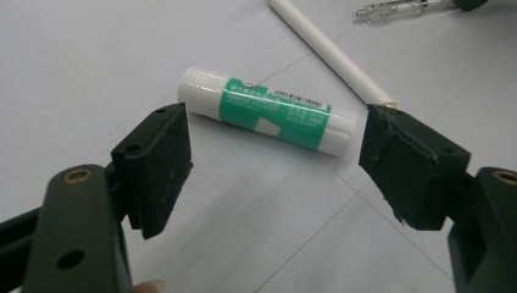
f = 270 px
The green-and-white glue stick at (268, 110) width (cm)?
2.3
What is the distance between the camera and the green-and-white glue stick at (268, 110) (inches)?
5.4
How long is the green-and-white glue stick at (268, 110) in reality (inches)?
3.8
